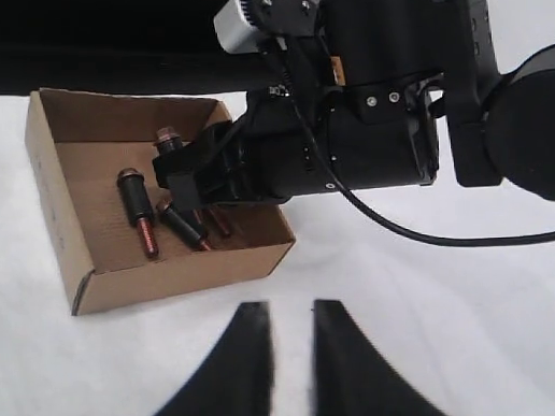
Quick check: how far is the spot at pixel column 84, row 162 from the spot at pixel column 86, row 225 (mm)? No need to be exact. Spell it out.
fifty-nine millimetres
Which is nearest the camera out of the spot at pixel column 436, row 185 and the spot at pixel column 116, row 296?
the spot at pixel column 116, row 296
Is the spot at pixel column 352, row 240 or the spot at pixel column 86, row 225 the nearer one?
the spot at pixel column 86, row 225
